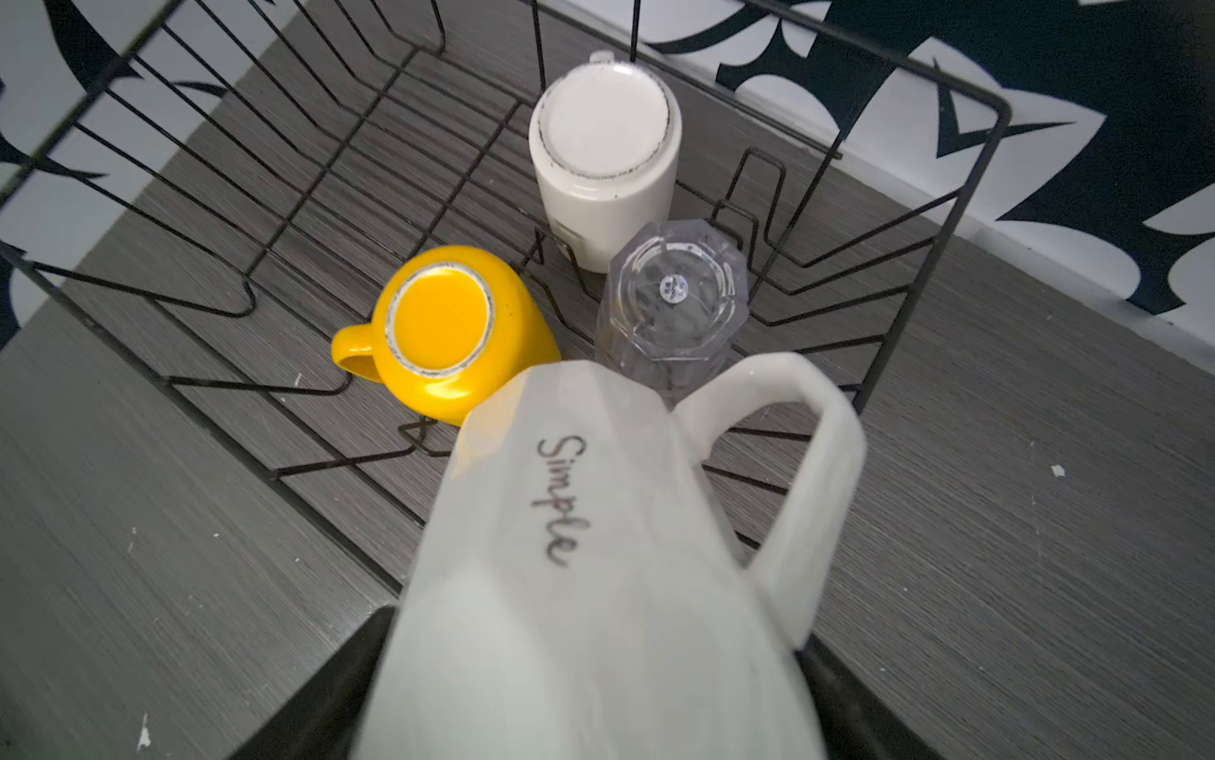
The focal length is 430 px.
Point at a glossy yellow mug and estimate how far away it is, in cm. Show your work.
Location: (446, 329)
Edge pixels: (376, 382), (524, 284)
Size in the image = √((524 − 376)² + (382 − 284)²) = 178 px
Physical size ≈ 8.0 cm
Depth = focal length × physical size / size in the image = 430 × 8.0 / 178 = 19.3 cm
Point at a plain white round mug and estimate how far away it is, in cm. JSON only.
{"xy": [602, 166], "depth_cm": 21.2}
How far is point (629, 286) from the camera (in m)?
0.19
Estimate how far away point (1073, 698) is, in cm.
24.6
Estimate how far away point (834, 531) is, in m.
0.07
